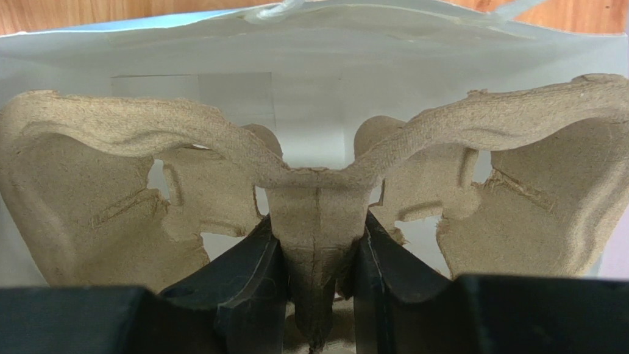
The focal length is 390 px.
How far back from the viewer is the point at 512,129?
97 mm

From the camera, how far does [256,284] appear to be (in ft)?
0.258

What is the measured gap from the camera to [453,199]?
0.529ft

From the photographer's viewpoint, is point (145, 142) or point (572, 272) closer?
point (145, 142)

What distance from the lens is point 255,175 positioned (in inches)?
3.89

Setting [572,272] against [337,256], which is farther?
[572,272]

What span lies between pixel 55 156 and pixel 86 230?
1.18 inches

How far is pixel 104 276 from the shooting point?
0.483 ft

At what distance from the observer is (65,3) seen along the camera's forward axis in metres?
0.305

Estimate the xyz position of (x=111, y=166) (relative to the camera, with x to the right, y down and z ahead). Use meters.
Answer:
(-0.073, -0.004, 0.141)

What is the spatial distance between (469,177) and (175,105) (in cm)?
11.3

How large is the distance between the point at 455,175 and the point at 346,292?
70 millimetres

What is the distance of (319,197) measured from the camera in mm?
99

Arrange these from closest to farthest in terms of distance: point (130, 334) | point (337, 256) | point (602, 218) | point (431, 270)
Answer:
point (130, 334)
point (431, 270)
point (337, 256)
point (602, 218)

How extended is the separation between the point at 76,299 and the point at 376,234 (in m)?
0.085

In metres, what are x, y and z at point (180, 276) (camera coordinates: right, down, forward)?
(-0.054, 0.040, 0.160)

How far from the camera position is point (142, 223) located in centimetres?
15.8
